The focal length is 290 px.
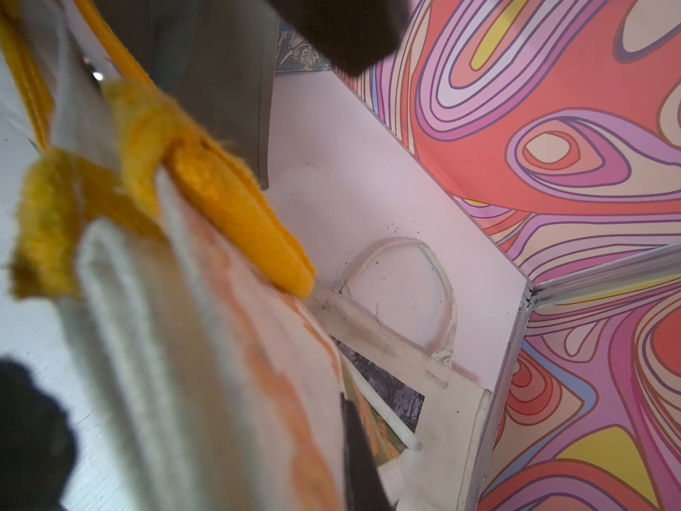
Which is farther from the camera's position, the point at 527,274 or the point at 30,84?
the point at 527,274

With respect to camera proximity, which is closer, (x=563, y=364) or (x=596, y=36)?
(x=596, y=36)

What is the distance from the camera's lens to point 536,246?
0.647 m

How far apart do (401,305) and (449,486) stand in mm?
245

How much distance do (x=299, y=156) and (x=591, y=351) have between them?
60.8 centimetres

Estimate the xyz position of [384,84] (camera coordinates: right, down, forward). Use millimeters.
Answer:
(95, -352, 630)

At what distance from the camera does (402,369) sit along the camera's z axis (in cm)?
44.0

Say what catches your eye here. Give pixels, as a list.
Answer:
- canvas bag (131, 335)

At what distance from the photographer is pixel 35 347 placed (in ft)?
0.941

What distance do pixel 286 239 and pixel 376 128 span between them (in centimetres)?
60.6

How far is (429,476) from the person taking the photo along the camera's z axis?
15.73 inches

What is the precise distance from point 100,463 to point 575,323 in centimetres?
77.2

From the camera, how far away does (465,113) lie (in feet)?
1.889

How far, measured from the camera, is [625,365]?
44.7 centimetres

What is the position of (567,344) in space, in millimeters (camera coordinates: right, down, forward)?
(436, 160, 557)

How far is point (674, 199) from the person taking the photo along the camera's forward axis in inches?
18.61

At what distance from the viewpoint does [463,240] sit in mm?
628

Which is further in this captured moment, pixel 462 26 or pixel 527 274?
pixel 527 274
